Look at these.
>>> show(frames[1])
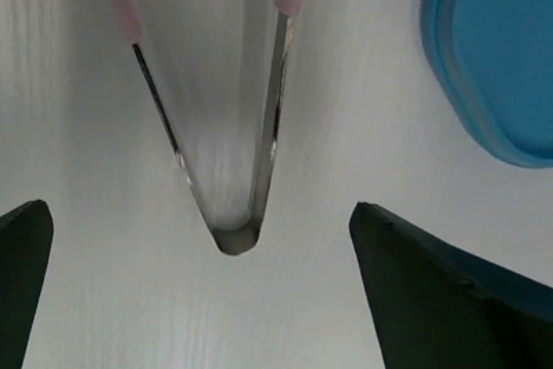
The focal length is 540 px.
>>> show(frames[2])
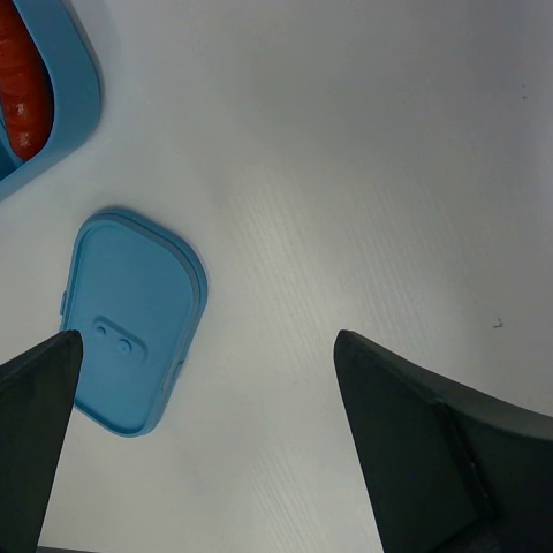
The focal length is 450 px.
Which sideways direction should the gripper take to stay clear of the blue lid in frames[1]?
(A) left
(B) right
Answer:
(A)
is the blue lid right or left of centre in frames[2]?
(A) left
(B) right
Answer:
(A)
